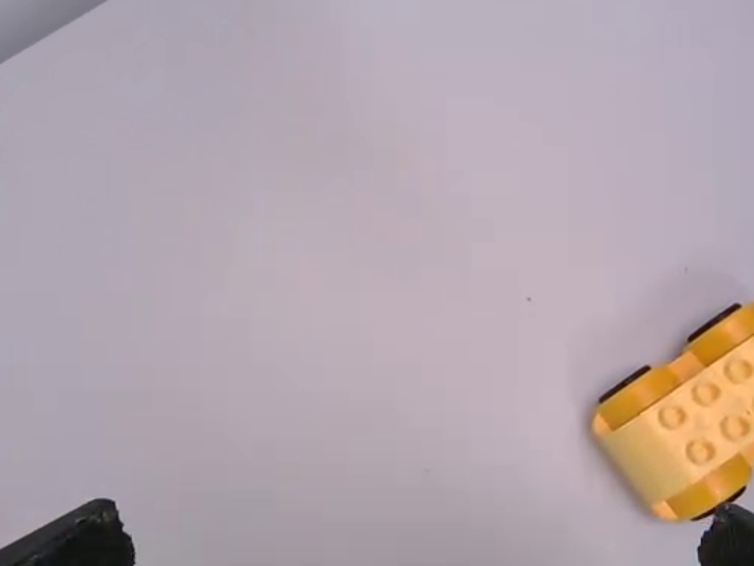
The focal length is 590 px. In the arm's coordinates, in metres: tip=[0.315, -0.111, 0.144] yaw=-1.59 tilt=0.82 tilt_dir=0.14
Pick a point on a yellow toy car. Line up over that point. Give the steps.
Yellow toy car: at (753, 390)
Where the gripper would land: (481, 537)
Gap right in the picture ≈ 0.108 m
Gap up in the picture ≈ 0.052 m
Picture right, in the arm's axes = (cos(yaw), sin(yaw)) = (cos(-1.59), sin(-1.59)) = (-0.019, -1.000)
Picture up, in the arm's axes = (-sin(yaw), cos(yaw)) = (1.000, -0.019)
Move = gap right × picture right + gap up × picture up = 0.108 × (-0.019, -1.000) + 0.052 × (1.000, -0.019) = (0.050, -0.109) m
New position = tip + move = (0.315, -0.111) + (0.050, -0.109) = (0.365, -0.220) m
Length of the move = √(0.050² + (-0.109)²) = 0.120 m
Already lined up (within 0.02 m)? 0.120 ≥ 0.02, so no
